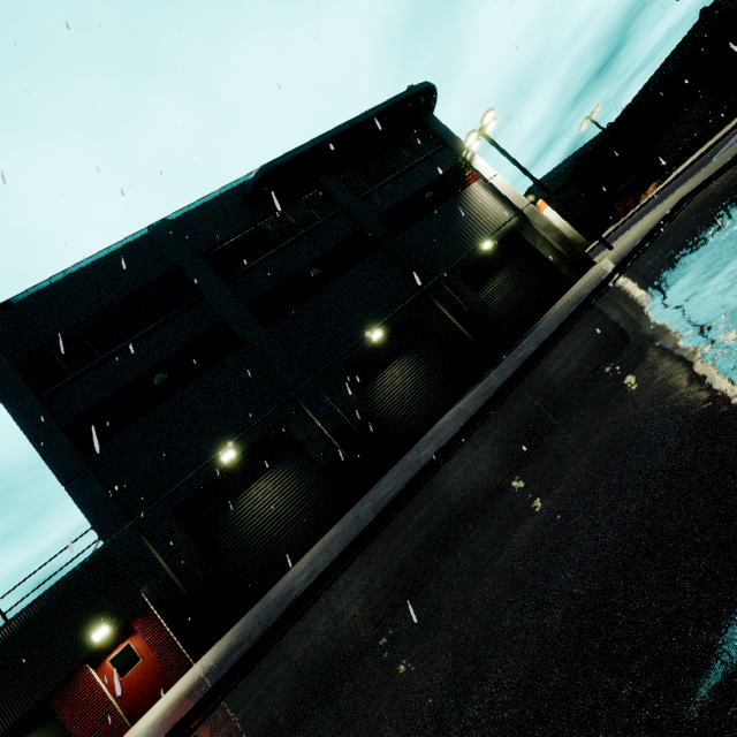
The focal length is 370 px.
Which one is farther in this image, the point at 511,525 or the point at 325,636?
the point at 325,636

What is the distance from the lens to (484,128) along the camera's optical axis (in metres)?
20.9

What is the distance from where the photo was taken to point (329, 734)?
140 inches

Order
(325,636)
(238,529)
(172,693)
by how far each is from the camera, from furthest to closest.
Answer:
(238,529) → (172,693) → (325,636)

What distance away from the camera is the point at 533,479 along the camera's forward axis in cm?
471

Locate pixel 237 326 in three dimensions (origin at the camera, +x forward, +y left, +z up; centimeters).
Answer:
(1559, 553, 178)

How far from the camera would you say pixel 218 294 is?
15922mm

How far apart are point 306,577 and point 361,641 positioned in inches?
210

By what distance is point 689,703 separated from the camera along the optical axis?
5.40ft

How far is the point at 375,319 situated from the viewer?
16984 millimetres

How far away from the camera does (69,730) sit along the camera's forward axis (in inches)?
432

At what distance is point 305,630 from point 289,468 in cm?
809

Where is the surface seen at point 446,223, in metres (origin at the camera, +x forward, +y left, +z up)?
(19.47, -4.11, 7.64)

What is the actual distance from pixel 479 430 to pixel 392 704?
6.99 meters

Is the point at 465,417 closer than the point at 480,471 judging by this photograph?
No

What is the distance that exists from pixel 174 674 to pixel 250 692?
8.03 metres

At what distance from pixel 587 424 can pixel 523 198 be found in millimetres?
19762

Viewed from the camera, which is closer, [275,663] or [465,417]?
[275,663]

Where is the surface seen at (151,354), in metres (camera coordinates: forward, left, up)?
(14.86, 8.75, 0.58)

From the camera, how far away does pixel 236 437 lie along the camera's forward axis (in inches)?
566

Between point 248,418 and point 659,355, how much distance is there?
13.2 meters

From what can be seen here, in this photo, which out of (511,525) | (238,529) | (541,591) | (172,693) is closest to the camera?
(541,591)

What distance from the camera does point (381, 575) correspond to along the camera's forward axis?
614 centimetres
